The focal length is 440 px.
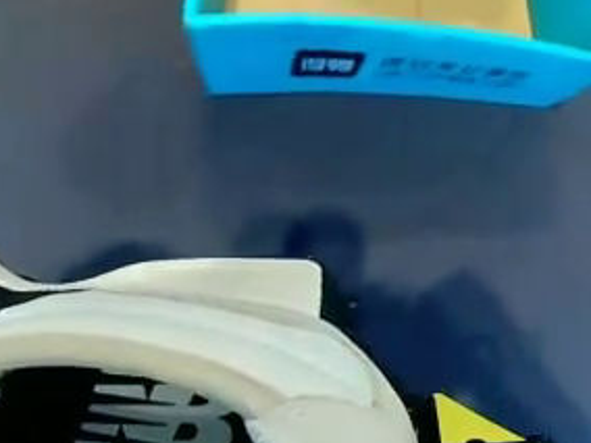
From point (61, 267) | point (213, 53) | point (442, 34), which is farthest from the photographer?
point (61, 267)

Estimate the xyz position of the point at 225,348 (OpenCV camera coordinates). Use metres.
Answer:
(-0.014, 0.024, 0.081)

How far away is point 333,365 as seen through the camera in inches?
3.30

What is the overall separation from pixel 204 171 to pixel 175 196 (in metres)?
0.036

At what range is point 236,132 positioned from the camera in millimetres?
407

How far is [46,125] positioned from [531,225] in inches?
20.65

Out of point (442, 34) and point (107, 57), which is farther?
point (107, 57)

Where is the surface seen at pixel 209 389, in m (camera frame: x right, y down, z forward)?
(-0.018, 0.031, 0.078)

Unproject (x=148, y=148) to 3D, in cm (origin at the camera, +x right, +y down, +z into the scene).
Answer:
(-14.3, -6.8, 40.0)

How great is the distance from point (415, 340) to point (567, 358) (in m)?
0.196

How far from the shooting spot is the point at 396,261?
409mm

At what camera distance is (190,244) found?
0.398 m

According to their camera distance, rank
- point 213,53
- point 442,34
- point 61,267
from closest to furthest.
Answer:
point 442,34 → point 213,53 → point 61,267

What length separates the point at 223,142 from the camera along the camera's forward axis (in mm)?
405

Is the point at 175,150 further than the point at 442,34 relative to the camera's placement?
Yes

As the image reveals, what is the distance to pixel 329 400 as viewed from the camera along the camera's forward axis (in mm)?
77

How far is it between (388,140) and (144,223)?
24.6 centimetres

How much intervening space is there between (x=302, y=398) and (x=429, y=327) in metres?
0.362

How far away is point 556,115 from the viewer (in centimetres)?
43.2

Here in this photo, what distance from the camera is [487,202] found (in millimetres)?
419

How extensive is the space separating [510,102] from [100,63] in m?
0.438

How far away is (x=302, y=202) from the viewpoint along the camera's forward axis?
1.334 feet

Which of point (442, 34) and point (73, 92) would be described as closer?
point (442, 34)
